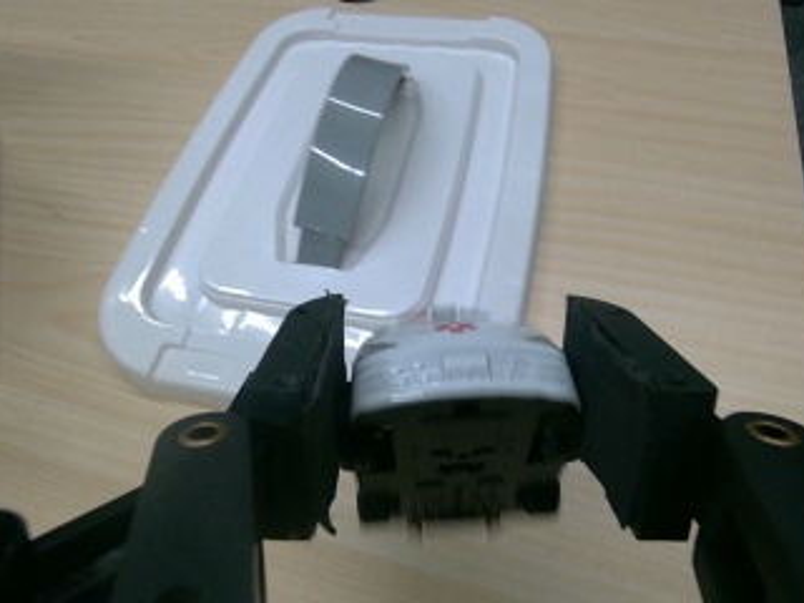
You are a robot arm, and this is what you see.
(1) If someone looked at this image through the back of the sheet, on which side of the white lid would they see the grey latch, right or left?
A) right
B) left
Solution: B
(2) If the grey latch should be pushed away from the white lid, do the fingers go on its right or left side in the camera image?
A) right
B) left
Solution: B
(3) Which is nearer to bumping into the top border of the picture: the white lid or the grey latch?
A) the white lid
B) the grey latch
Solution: B
